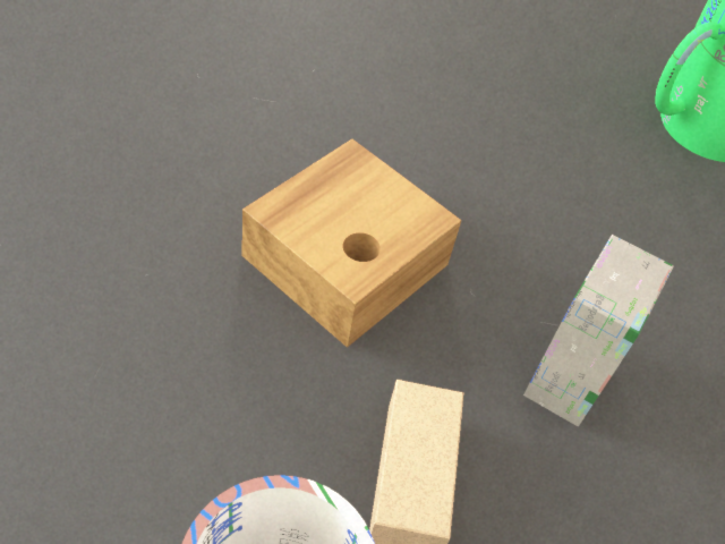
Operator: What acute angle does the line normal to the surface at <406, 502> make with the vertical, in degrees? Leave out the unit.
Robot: 0
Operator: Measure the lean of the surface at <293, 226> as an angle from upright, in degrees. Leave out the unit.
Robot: 90
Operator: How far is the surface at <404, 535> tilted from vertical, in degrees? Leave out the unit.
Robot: 1
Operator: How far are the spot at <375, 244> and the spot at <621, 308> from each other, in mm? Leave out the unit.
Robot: 147
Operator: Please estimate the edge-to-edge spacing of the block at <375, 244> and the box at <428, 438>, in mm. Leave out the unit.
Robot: 44
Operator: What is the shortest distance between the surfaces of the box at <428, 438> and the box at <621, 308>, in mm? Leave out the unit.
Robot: 46
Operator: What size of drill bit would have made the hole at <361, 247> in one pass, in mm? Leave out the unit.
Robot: 22
